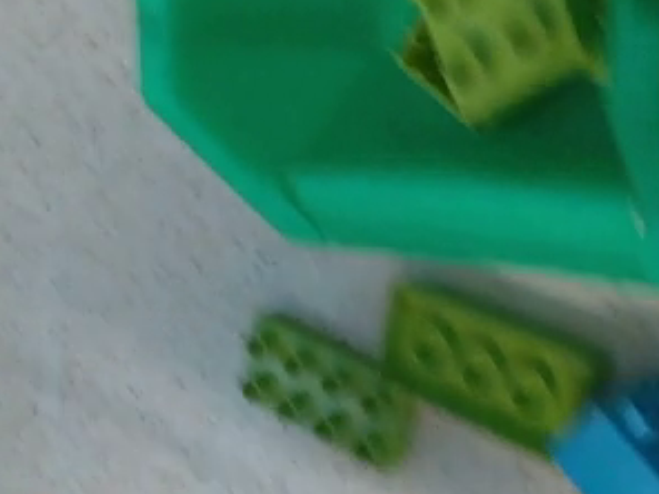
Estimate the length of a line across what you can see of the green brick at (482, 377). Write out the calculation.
True size ~ 3.2 cm
Endpoints: (466, 418), (508, 315)
Apparent size = sqrt((508 - 466)**2 + (418 - 315)**2) = 111 px
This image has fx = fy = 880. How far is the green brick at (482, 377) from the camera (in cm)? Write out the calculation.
Distance = focal length * true size / apparent size = 880 * 3.2 / 111 = 25.4 cm
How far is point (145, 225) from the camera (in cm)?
32.5
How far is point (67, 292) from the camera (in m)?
0.36
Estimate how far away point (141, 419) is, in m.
0.35
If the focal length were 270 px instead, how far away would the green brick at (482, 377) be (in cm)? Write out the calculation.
Distance = focal length * true size / apparent size = 270 * 3.2 / 111 = 7.8 cm
